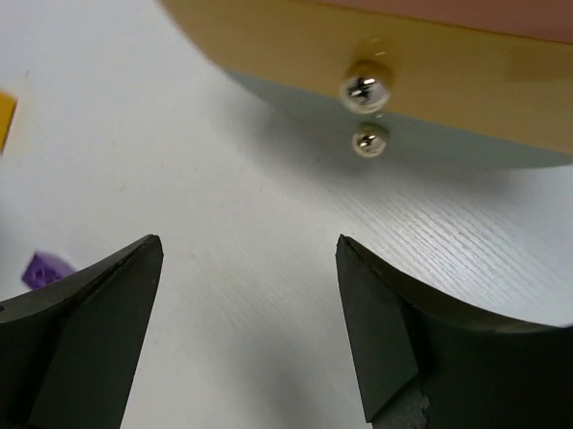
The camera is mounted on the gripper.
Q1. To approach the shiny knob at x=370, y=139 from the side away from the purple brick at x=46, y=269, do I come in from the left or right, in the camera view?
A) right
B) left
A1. A) right

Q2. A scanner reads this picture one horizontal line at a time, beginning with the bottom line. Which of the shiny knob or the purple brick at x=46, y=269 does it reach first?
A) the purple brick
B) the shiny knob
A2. A) the purple brick

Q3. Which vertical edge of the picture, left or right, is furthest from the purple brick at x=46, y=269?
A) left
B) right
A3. B) right

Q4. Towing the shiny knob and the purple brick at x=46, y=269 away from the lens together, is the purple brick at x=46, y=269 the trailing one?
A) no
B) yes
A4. A) no

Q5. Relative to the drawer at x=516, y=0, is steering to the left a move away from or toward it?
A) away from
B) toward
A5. A) away from

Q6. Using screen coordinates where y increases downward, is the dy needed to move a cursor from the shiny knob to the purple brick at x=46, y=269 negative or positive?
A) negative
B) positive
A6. B) positive

